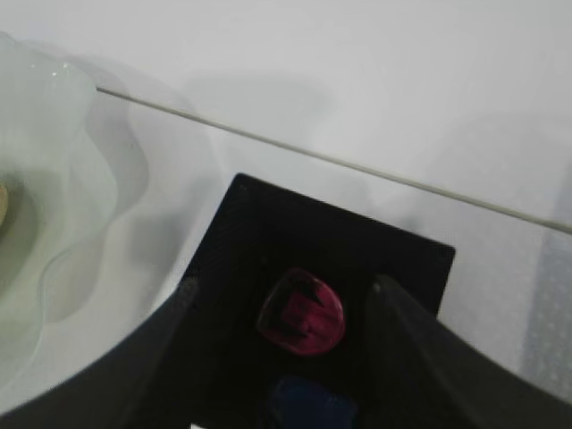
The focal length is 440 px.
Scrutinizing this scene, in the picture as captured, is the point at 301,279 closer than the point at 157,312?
No

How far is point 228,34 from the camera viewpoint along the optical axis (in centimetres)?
30.9

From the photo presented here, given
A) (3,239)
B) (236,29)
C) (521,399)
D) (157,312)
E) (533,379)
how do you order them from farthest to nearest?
(236,29) → (3,239) → (533,379) → (157,312) → (521,399)

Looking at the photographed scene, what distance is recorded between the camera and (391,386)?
0.10 m

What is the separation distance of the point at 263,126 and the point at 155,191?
7.7cm

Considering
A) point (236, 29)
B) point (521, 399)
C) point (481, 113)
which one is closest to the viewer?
point (521, 399)

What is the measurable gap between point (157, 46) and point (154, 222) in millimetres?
131

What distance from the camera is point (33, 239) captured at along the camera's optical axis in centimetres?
25.0

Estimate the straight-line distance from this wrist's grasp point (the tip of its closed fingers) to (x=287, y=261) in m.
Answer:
0.09

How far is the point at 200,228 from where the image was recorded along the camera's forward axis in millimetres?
250

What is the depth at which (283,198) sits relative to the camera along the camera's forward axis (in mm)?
140

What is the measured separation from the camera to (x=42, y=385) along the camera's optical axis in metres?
0.22

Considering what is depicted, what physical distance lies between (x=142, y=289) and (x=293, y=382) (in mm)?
102

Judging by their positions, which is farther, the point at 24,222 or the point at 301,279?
the point at 24,222

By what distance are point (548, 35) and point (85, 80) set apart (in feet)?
0.95

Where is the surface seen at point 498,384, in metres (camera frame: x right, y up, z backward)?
(0.033, -0.030, -0.070)

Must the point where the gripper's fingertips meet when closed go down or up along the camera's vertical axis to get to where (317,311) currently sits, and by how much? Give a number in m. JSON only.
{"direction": "down", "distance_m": 0.028}

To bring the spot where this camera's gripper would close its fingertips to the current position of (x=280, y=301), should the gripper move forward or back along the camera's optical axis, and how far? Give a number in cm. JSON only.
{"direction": "forward", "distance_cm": 8.8}

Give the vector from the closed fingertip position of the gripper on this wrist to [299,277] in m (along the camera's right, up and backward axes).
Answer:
(0.007, -0.014, -0.092)

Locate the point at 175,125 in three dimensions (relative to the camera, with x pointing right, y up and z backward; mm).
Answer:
(-72, 46, -280)

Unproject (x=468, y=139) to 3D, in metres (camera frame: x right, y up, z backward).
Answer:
(0.109, 0.035, -0.266)

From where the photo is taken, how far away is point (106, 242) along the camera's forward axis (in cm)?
24.9

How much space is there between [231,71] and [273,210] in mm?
180

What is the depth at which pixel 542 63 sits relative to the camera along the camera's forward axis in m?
0.29

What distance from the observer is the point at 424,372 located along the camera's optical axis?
77 millimetres

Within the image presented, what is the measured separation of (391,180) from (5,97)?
23.2cm
